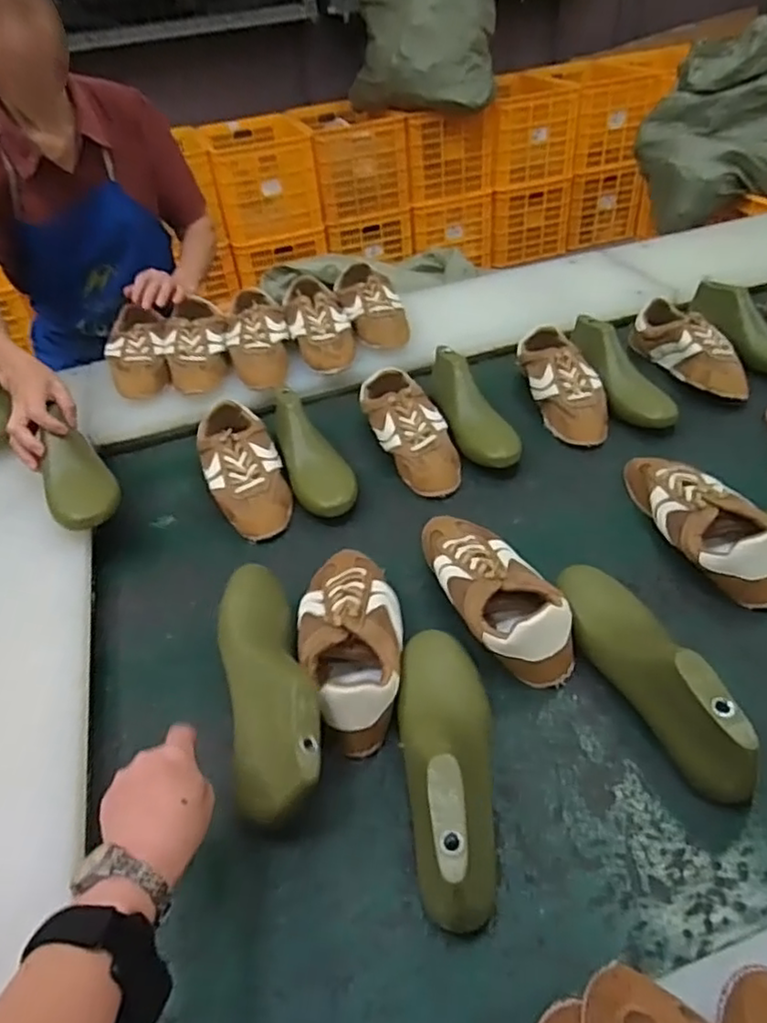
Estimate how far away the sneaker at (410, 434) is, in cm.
91.9
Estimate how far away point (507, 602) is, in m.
0.652
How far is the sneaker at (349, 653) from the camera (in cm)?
65.9
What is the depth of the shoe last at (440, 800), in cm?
53.9
